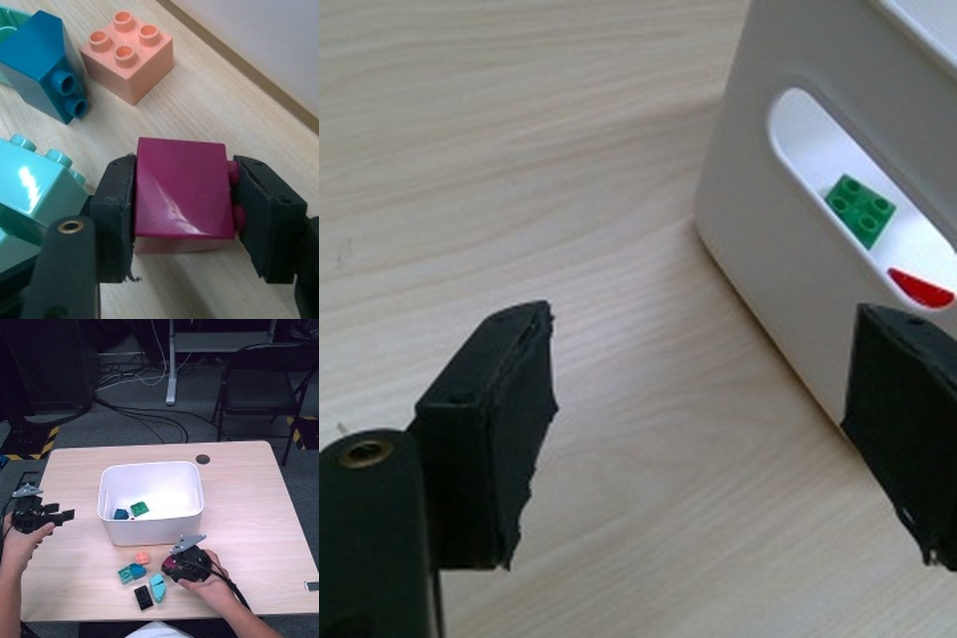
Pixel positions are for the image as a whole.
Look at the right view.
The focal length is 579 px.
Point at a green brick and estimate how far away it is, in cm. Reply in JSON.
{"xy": [862, 209], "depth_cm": 29.0}
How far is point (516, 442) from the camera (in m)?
0.082
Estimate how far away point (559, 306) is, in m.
0.253
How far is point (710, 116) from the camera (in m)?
0.337
